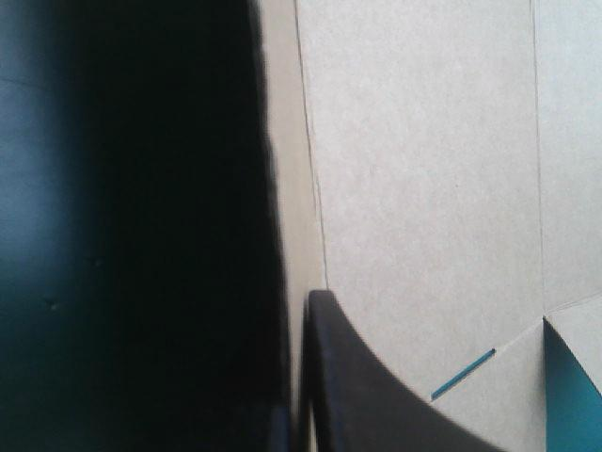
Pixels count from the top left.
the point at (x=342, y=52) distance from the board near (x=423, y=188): 7 centimetres
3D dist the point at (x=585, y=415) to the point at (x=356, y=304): 20 centimetres
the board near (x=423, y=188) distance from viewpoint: 20 centimetres
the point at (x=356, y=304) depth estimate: 18 centimetres
